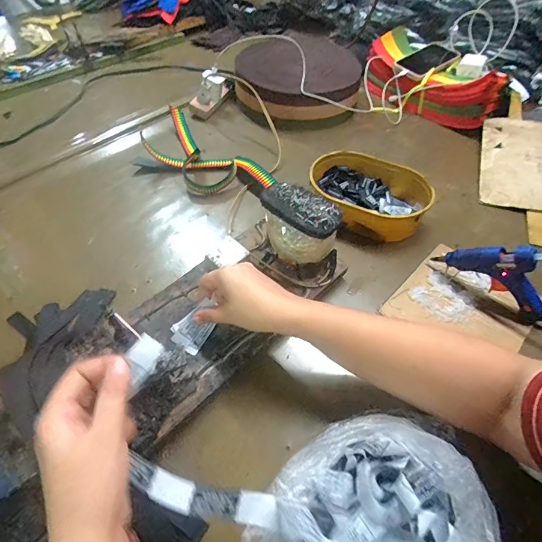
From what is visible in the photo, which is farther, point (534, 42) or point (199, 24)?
point (199, 24)

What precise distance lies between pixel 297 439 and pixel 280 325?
0.126 metres

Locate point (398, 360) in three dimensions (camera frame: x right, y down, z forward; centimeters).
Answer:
(11.9, 8.3, 34.6)

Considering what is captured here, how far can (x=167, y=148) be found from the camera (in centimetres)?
72.8

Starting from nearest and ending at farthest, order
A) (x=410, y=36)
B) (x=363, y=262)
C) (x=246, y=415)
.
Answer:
(x=246, y=415), (x=363, y=262), (x=410, y=36)

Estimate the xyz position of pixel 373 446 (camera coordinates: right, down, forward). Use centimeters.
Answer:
(8.5, 14.6, 30.7)

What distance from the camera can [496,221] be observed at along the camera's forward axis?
0.603m

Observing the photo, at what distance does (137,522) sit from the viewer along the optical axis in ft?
1.085

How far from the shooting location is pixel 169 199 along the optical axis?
2.065ft

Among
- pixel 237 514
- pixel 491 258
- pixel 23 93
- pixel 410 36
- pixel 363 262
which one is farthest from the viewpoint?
pixel 410 36

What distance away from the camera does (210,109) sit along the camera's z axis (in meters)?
0.775

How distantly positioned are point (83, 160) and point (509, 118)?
2.651 ft

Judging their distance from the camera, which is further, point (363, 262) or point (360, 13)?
point (360, 13)

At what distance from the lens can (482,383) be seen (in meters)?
0.325

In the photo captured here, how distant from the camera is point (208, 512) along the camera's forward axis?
11.19 inches

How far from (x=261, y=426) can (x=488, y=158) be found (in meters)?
0.619

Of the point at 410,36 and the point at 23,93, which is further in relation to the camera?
the point at 410,36

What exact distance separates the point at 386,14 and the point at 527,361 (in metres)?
0.914

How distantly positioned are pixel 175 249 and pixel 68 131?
0.428 meters

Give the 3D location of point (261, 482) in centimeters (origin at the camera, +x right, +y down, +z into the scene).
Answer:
(-1.0, 21.7, 38.0)

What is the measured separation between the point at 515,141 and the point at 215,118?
592 mm

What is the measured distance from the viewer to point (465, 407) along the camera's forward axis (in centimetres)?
33.2

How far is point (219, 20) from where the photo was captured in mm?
1018
